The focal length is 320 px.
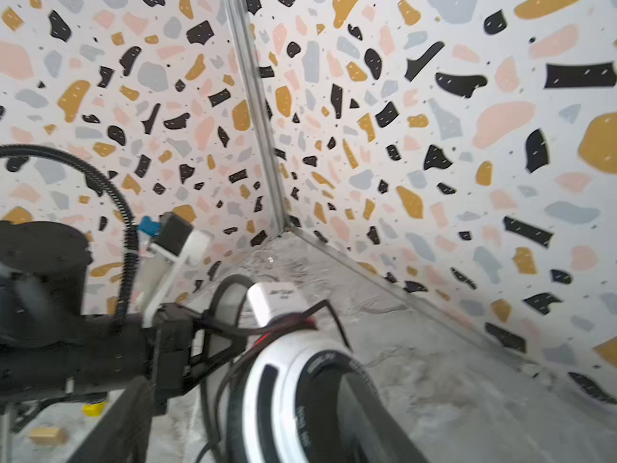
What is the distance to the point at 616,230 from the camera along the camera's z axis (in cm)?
42.1

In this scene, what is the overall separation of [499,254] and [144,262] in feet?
1.60

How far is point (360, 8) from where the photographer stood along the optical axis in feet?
1.56

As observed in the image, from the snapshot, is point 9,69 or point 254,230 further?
point 254,230

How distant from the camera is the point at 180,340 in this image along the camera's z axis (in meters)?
0.24

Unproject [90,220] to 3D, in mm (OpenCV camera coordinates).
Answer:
(-442, -19, 579)

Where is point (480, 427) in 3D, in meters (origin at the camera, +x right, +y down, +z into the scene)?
(0.219, 0.242, 0.503)

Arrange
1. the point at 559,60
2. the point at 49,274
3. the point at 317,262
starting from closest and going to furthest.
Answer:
the point at 49,274 < the point at 559,60 < the point at 317,262

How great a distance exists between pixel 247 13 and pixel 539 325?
2.314ft

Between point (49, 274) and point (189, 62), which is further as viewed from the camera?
point (189, 62)

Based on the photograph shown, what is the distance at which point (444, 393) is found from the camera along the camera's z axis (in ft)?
1.76

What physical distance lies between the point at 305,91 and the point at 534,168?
379 millimetres

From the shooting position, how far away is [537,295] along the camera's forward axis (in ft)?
1.71

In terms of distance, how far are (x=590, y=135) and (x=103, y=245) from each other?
2.489 ft

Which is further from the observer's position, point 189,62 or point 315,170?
point 315,170

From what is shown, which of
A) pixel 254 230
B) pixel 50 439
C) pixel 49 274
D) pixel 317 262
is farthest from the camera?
pixel 254 230

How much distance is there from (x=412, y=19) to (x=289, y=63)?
9.94 inches

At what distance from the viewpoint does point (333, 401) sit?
19.6cm

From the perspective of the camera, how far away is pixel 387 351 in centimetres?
59.3

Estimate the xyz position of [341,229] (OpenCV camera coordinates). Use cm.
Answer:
(6.6, -0.6, 76.6)

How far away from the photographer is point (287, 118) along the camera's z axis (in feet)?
2.31

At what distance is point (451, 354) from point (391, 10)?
0.49m

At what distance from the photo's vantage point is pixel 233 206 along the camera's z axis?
2.643 ft
